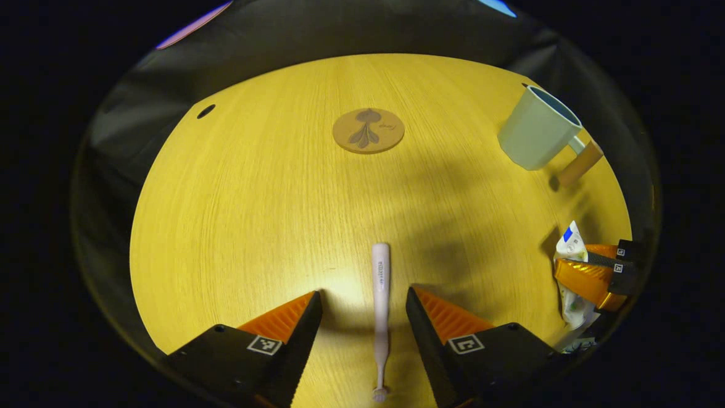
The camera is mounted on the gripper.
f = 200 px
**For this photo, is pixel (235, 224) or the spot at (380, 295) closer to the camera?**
The spot at (380, 295).

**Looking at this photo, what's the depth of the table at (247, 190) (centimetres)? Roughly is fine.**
~20 cm.

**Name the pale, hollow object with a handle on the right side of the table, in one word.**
Mug

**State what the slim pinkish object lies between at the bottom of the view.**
Two black and orange gripper fingers

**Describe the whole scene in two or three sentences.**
A light wooden table is seen through a round, dark-edged camera view. A round brown coaster with a dark design, a pale mug and a slim pinkish stick-like object are on it. Black and orange gripper fingers reach in at the bottom, and another black and orange gripper holds a white packet-like item on the right.

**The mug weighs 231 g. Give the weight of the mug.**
231 g

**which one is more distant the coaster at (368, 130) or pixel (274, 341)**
The coaster at (368, 130).

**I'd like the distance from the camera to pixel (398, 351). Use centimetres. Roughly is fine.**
~12 cm.

